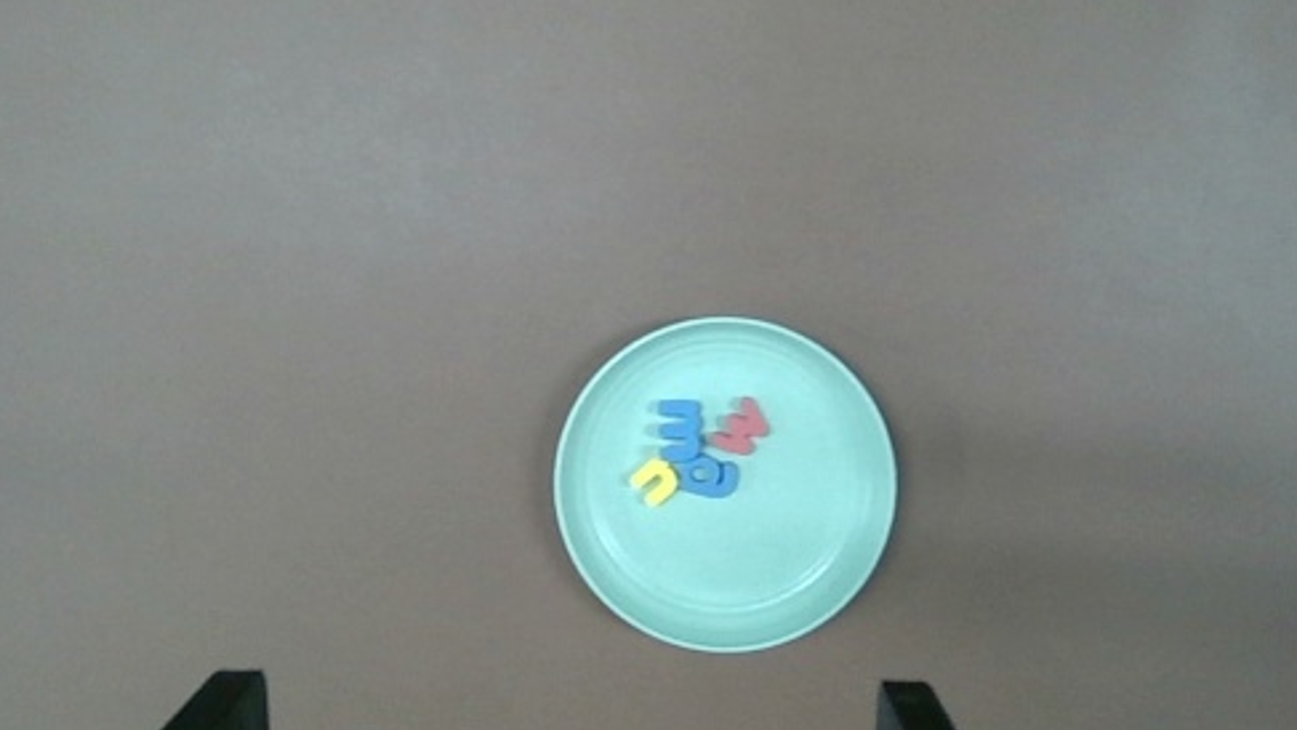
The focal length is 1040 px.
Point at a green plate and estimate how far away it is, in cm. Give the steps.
Pixel: (752, 568)
Edges: (555, 484), (896, 484)
Size in the image = 896 - 555 = 341 px
Physical size ≈ 20.0 cm
Depth = focal length * physical size / size in the image = 1040 * 20.0 / 341 = 61.0 cm
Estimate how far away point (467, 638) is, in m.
0.64
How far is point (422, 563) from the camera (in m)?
0.64
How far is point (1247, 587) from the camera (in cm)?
62.0
